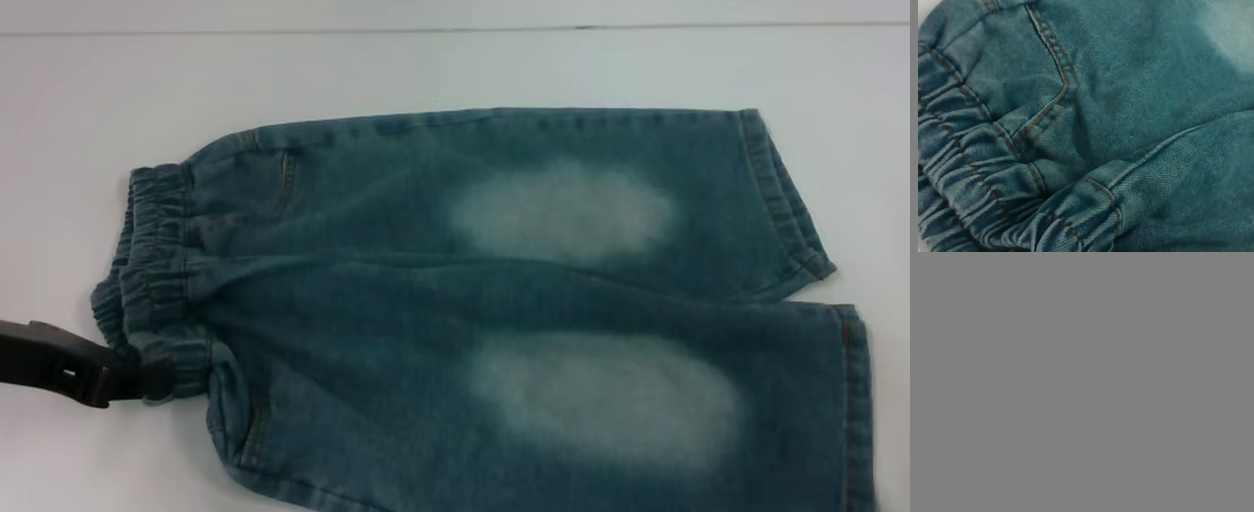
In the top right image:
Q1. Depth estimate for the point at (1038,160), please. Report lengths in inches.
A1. 8.4 in

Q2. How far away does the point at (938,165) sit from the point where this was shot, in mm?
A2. 196 mm

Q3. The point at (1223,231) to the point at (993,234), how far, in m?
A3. 0.119 m

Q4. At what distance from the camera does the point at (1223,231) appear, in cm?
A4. 23.0 cm

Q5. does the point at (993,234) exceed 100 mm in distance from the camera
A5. yes

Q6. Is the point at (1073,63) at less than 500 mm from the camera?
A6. yes

